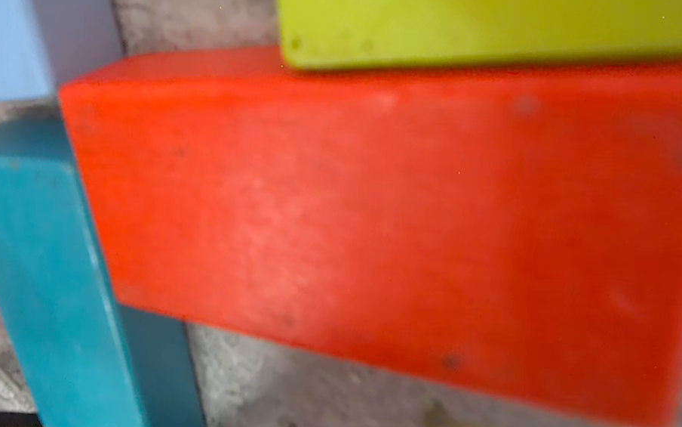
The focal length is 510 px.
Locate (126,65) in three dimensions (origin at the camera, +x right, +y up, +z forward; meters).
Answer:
(-0.026, 0.017, 0.058)

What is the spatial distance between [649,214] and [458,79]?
0.02 meters

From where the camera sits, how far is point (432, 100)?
41 millimetres

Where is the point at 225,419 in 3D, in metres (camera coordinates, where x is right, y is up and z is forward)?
(-0.022, -0.036, 0.094)

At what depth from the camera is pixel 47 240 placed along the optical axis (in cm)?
6.5

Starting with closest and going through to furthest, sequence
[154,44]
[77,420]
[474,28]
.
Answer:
[474,28] < [154,44] < [77,420]

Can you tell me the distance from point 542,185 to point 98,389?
0.07m

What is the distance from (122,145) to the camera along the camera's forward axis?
0.05 m

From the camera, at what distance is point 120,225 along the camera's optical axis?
5.9 centimetres

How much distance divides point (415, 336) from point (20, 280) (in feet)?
0.20

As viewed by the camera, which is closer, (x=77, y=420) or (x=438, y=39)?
(x=438, y=39)

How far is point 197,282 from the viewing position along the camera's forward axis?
5.9 centimetres

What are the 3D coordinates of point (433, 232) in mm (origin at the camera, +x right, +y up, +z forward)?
(7, -1, 47)

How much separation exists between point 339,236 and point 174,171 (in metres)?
0.02

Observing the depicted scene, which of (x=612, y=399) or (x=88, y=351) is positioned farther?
(x=88, y=351)

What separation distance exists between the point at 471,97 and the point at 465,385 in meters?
0.03

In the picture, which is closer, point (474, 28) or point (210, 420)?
point (474, 28)

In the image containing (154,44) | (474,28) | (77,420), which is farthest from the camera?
(77,420)

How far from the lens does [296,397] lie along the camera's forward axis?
0.09 meters

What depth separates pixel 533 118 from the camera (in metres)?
0.04

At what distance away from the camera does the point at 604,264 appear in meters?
0.04

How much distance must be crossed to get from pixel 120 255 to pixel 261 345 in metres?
0.03

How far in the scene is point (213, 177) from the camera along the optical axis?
0.05 m
